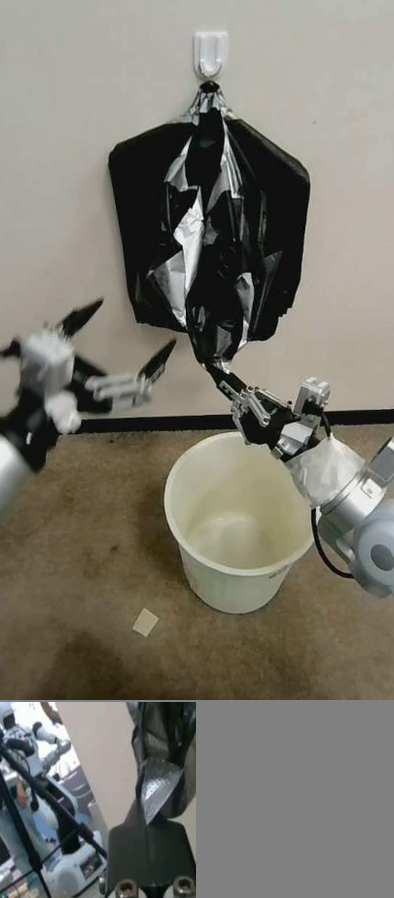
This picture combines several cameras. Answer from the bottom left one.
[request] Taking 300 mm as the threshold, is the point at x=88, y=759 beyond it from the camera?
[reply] Yes
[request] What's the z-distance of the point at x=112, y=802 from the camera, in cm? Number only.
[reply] 72.4
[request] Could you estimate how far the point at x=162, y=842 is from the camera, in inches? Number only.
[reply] 4.6
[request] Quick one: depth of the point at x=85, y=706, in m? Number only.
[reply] 0.657
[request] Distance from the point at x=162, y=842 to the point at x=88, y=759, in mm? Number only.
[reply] 626
